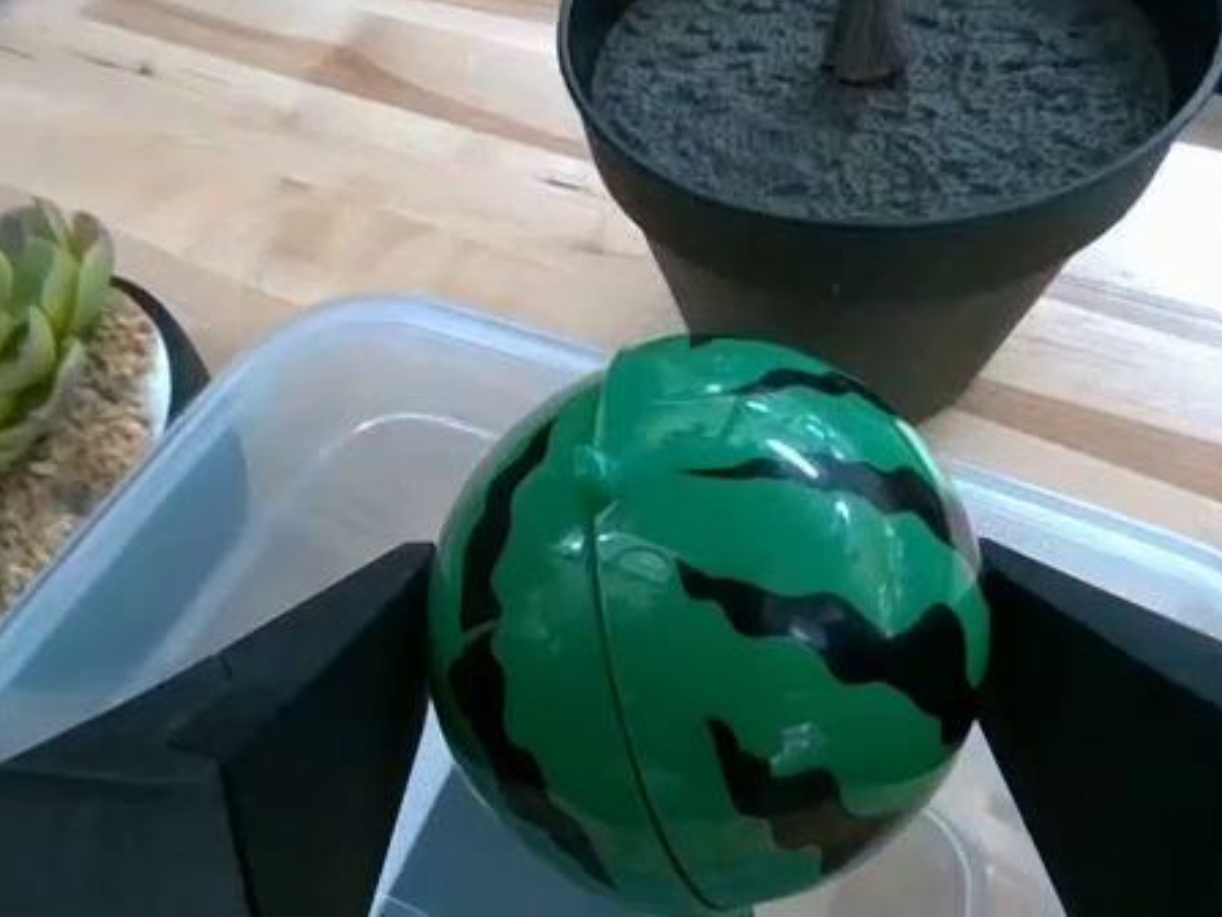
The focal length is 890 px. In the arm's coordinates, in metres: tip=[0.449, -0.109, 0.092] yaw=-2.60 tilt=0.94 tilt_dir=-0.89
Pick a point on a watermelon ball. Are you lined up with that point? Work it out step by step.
Watermelon ball: at (707, 620)
Spot straight below the gripper: (706, 577)
Error right in the picture ≈ 0.003 m
Error up in the picture ≈ -0.017 m
Picture right, in the arm's axes = (cos(yaw), sin(yaw)) = (cos(-2.60), sin(-2.60)) = (-0.857, -0.516)
Picture up, in the arm's axes = (-sin(yaw), cos(yaw)) = (0.516, -0.857)
Move = error right × picture right + error up × picture up = 0.003 × (-0.857, -0.516) + (-0.017) × (0.516, -0.857) = (-0.011, 0.013) m
New position = tip + move = (0.449, -0.109) + (-0.011, 0.013) = (0.438, -0.096) m
Length of the move = √((-0.011)² + 0.013²) = 0.017 m
Lined up (within 0.02 m)? 0.017 < 0.02, so yes
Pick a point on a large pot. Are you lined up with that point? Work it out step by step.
Large pot: at (896, 298)
Spot straight below the gripper: (706, 577)
Error right in the picture ≈ 0.034 m
Error up in the picture ≈ 0.059 m
Picture right, in the arm's axes = (cos(yaw), sin(yaw)) = (cos(-2.60), sin(-2.60)) = (-0.857, -0.516)
Picture up, in the arm's axes = (-sin(yaw), cos(yaw)) = (0.516, -0.857)
Move = error right × picture right + error up × picture up = 0.034 × (-0.857, -0.516) + 0.059 × (0.516, -0.857) = (0.001, -0.068) m
New position = tip + move = (0.449, -0.109) + (0.001, -0.068) = (0.450, -0.177) m
Length of the move = √(0.001² + (-0.068)²) = 0.068 m
Lined up (within 0.02 m)? 0.068 ≥ 0.02, so no
